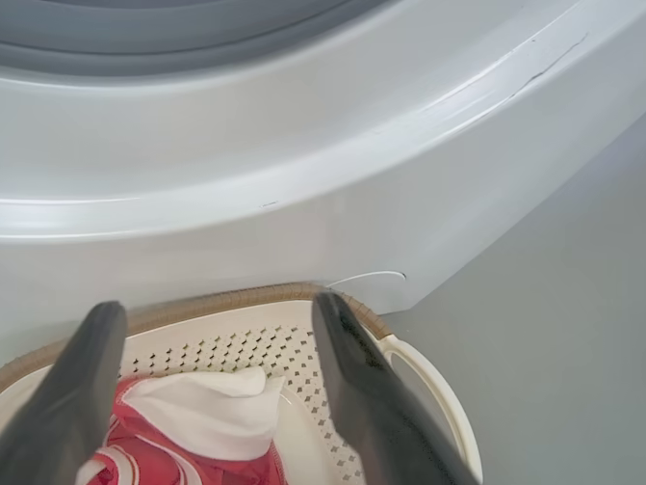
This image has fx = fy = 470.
For this image, determine the depth of the surface at x=466, y=305. Report lengths in cm. Just the number. 54.1
Estimate the camera's range to the surface at x=227, y=90. Report lengths in cm. Just the number. 18.3
Give the depth of the surface at x=88, y=120 relative to the camera. Report lengths in cm. Just the number. 16.8
